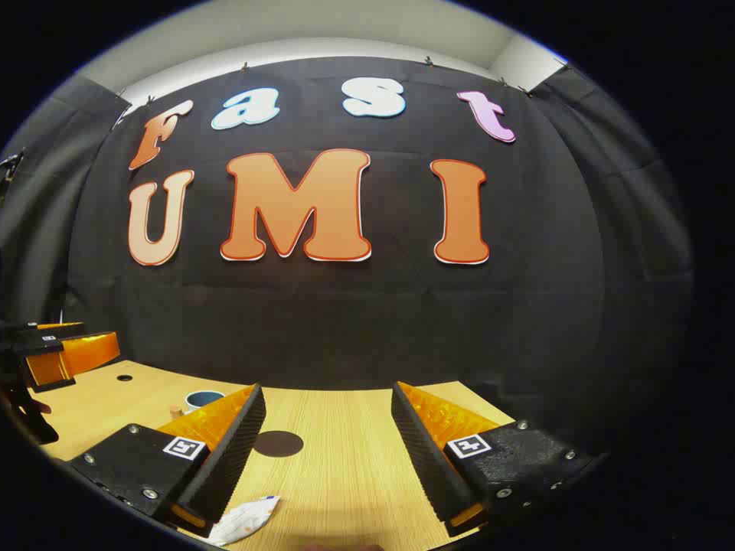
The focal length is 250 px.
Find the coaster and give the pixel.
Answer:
[279, 443]

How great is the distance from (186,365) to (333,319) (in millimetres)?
447

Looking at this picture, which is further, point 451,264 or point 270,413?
point 451,264

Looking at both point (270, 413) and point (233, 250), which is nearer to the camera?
point (270, 413)

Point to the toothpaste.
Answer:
[243,519]

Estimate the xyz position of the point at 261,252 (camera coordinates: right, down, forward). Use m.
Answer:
(-0.234, -0.059, 0.506)

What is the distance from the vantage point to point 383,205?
1.725ft

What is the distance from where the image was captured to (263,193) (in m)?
0.499

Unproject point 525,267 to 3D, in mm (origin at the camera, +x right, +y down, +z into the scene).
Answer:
(438, -28, 570)

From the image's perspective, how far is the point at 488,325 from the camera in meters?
0.573

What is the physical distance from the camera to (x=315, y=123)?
50.7 centimetres

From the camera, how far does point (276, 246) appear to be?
1.668 feet

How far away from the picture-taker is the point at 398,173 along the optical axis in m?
0.527

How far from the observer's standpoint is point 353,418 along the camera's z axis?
419mm

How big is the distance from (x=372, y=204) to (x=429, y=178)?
0.165 metres

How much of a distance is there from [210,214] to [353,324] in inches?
18.05

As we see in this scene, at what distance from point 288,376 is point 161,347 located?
1.288 feet

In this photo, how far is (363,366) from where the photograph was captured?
549mm
